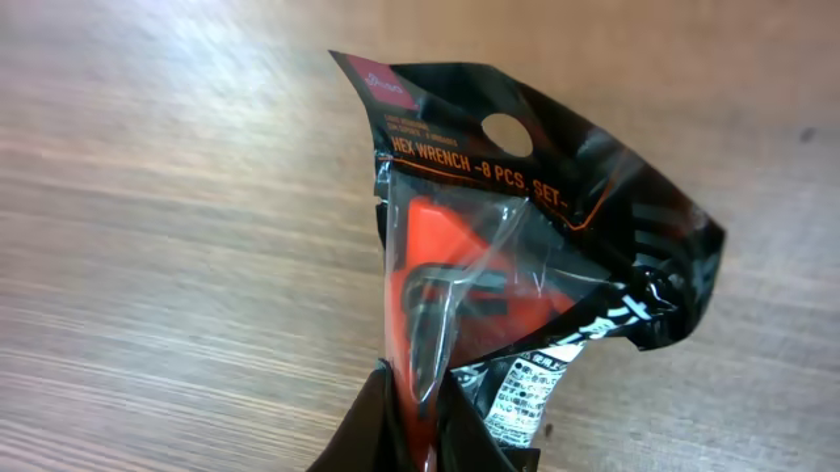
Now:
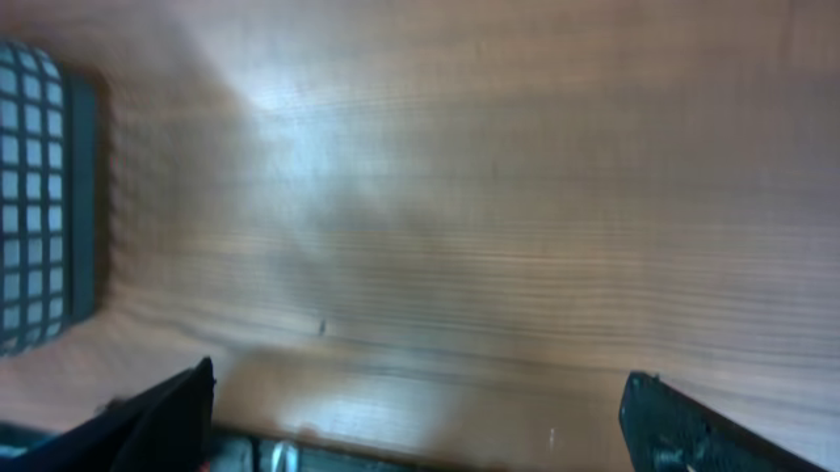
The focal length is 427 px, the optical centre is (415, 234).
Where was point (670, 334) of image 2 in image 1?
out of view
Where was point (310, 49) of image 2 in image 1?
[97, 31]
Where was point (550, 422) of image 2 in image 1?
out of view
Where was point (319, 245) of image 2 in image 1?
out of view
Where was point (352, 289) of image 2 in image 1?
out of view
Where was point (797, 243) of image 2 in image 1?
out of view
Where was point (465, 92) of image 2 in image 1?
hidden
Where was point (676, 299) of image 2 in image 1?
out of view
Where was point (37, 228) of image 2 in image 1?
out of view
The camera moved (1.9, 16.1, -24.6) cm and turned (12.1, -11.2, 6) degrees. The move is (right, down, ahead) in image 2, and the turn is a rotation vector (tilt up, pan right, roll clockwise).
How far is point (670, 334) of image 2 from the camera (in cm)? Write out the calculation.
Match in image 1: out of view, so can't triangulate
Depth by eye ≈ 34.1 cm
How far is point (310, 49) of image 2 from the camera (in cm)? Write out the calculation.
Match in image 1: (97, 31)
Lens distortion: small
With the camera's turn undone = (97, 31) rotated by (-12.1, 11.2, -6) degrees = (214, 172)
Parallax in y = 172 - 49 = 123 px
Pixels from centre = 172 - 234 = -62 px
Depth = (focal length * move down - pixels from centre * move ahead) / parallax = (427 * 16.1 - (-62) * (-24.6)) / 123 = (6874.7 - 1525.2) / 123 = 5349.5 / 123 = 43.5 cm
